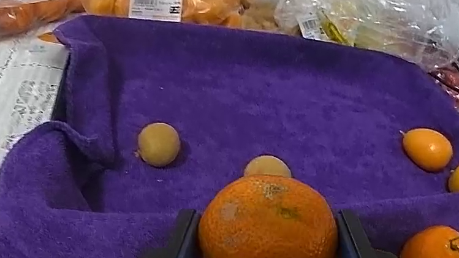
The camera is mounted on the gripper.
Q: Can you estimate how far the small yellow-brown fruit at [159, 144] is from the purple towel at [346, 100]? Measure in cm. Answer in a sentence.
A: In the real scene, the purple towel at [346, 100] and the small yellow-brown fruit at [159, 144] are separated by 19.9 centimeters, point to point.
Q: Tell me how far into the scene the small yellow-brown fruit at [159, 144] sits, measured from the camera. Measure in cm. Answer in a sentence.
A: The distance from the camera to the small yellow-brown fruit at [159, 144] is 20.7 centimeters.
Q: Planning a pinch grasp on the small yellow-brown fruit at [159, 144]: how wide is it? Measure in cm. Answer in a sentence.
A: The real-world width of the small yellow-brown fruit at [159, 144] is close to 2.5 centimeters.
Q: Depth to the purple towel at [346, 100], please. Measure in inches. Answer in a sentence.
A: The purple towel at [346, 100] is at a depth of 13.7 inches.
